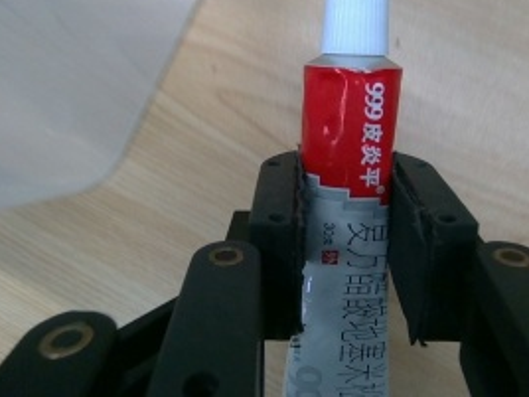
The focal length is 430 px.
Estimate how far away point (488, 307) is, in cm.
6.6
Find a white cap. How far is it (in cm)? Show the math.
Position in the image: (356, 14)
Endpoints: (324, 15), (387, 15)
Span in the image = 387 - 324 = 63 px
Actual span ~ 1.4 cm
Depth = focal length * actual span / span in the image = 430 * 1.4 / 63 = 9.6 cm
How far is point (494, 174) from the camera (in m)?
0.139
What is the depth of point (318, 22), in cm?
14.3
